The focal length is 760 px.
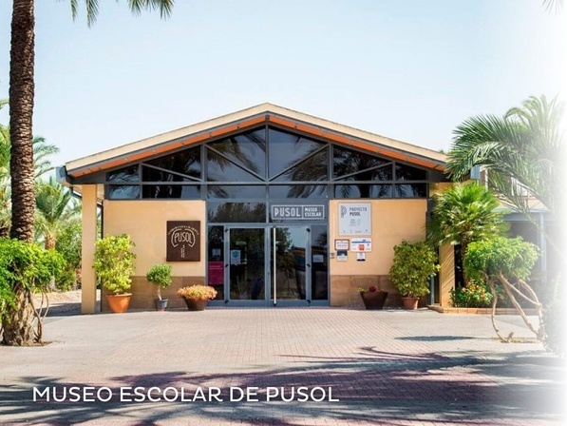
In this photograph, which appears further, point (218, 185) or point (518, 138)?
point (218, 185)

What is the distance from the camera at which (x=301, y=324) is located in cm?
1631

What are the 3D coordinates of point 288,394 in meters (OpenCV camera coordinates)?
(0.05, 1.99, 8.33)

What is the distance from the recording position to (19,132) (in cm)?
1339

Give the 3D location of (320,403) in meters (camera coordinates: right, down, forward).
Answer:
(0.38, 1.97, 7.83)

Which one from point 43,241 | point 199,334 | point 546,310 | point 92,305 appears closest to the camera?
point 546,310

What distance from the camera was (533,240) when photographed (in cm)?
2325

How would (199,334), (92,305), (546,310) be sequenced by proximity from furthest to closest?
(92,305) > (199,334) > (546,310)

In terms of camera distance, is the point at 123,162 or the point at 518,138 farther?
the point at 123,162

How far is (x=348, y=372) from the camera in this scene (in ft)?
32.3

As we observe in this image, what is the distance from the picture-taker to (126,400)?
7.98 m

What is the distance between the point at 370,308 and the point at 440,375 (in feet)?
35.4

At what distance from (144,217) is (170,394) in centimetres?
1307

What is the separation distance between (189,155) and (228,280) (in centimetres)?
369

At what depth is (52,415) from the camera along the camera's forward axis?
7.30 metres

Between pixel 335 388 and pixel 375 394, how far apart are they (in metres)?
0.54

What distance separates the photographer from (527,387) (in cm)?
869

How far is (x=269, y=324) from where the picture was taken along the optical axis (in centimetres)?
1631

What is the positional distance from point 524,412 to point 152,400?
3.78 metres

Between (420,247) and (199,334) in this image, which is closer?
(199,334)

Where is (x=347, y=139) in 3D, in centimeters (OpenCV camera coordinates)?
(174, -201, 2070)

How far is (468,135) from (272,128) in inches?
406

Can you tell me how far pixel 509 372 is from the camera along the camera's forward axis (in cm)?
976
